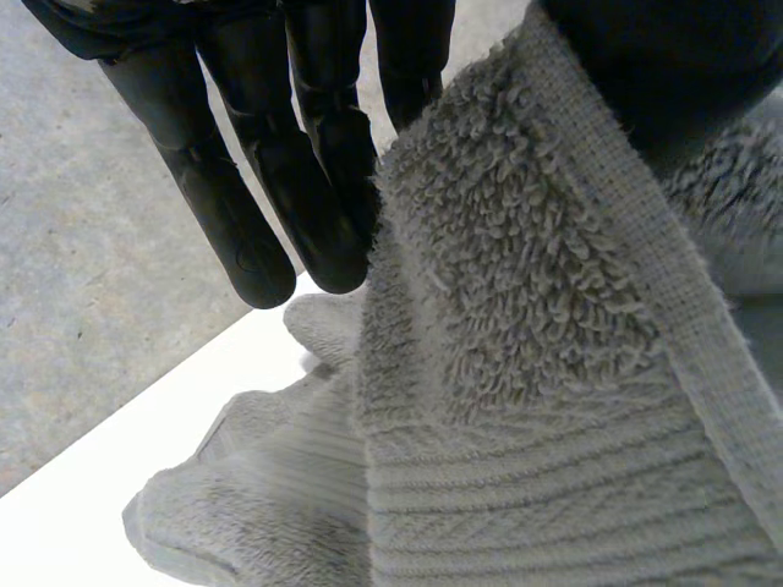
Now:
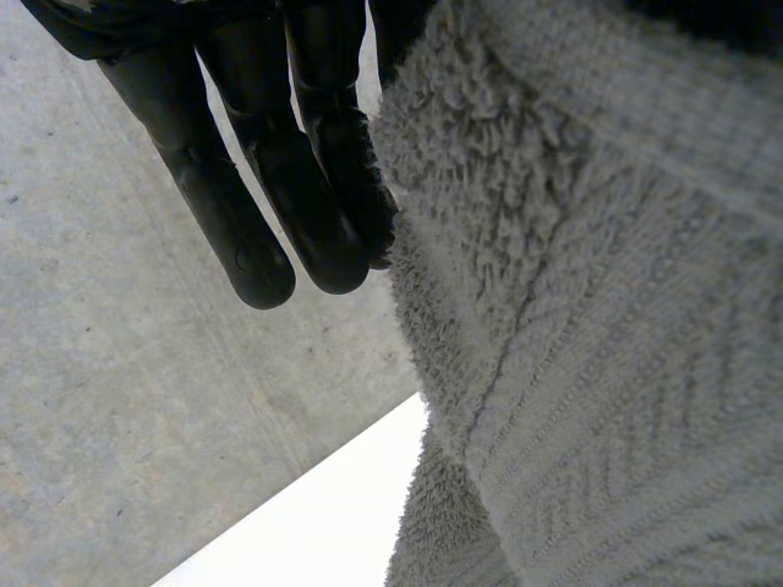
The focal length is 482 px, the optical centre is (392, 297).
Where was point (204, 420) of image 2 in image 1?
[156, 239]
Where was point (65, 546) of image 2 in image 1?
[28, 366]
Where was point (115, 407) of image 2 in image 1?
[52, 225]
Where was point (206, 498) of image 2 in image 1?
[171, 319]
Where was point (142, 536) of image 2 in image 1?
[109, 357]
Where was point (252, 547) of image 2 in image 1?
[221, 353]
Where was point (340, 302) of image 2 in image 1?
hidden
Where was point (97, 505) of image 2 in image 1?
[53, 327]
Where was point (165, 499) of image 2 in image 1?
[127, 321]
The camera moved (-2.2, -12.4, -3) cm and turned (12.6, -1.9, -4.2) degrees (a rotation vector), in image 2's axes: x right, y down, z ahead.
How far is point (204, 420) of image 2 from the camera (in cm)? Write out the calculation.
Same point in image 1: (156, 239)
Lens distortion: small
With the camera's turn undone = (156, 239) rotated by (-12.6, 1.9, 4.2) degrees = (178, 329)
Parallax in y = 329 - 420 = -91 px
Pixels from centre = 329 - 297 = 32 px
Depth = (focal length · move down - pixels from centre · move ahead) / parallax = (482 · (-12.4) - 32 · (-3)) / (-91) = (-5976.8 - (-96)) / (-91) = -5880.8 / (-91) = 64.6 cm
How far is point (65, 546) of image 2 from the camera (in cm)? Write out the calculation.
Same point in image 1: (28, 366)
Lens distortion: small
With the camera's turn undone = (28, 366) rotated by (-12.6, 1.9, 4.2) degrees = (27, 448)
Parallax in y = 448 - 546 = -98 px
Pixels from centre = 448 - 297 = 151 px
Depth = (focal length · move down - pixels from centre · move ahead) / parallax = (482 · (-12.4) - 151 · (-3)) / (-98) = (-5976.8 - (-453)) / (-98) = -5523.8 / (-98) = 56.4 cm
